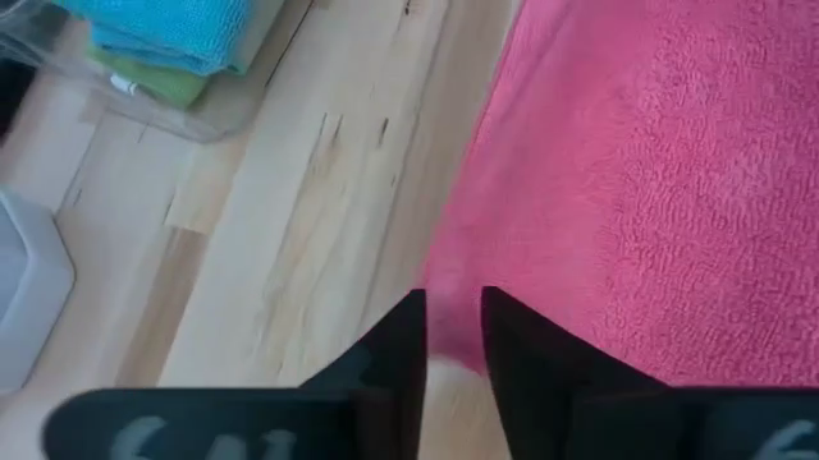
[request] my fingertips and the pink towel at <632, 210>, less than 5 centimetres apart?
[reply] no
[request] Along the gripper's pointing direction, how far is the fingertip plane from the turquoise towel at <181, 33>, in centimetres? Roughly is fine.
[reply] 13
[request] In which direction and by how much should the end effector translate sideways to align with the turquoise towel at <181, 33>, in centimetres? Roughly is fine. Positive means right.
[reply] -13
